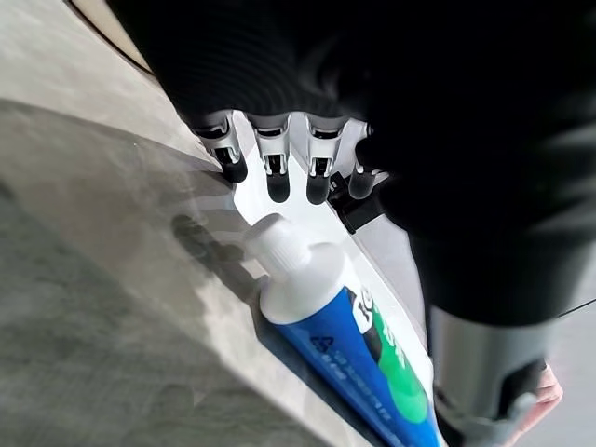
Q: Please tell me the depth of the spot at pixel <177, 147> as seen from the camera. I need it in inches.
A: 6.8in
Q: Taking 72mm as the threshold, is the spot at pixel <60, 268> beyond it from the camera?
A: yes
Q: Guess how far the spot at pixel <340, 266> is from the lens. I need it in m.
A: 0.145m
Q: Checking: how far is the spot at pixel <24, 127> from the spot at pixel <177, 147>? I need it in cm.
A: 7.9cm
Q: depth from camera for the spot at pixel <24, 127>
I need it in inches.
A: 3.8in
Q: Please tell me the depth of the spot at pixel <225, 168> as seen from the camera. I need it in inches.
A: 6.4in
